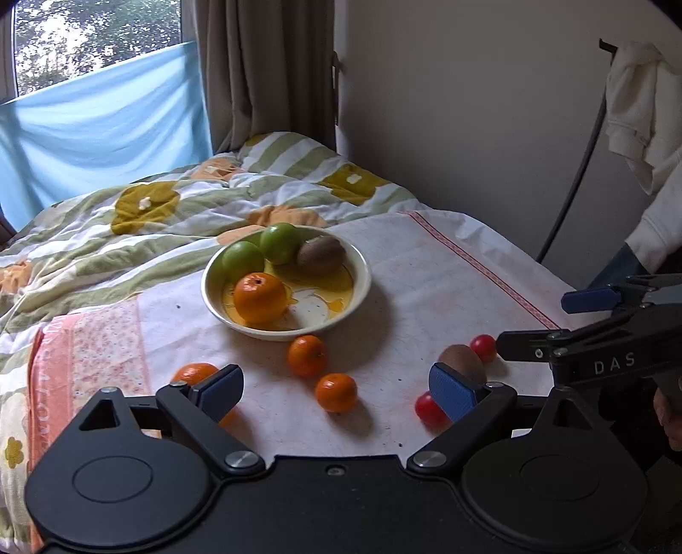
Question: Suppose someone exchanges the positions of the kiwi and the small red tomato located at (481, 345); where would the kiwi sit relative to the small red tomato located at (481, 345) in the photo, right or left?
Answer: Right.

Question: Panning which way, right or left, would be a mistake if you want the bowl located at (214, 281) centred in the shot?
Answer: Right.

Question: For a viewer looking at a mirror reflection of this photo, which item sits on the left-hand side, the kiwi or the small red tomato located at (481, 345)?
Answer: The small red tomato.

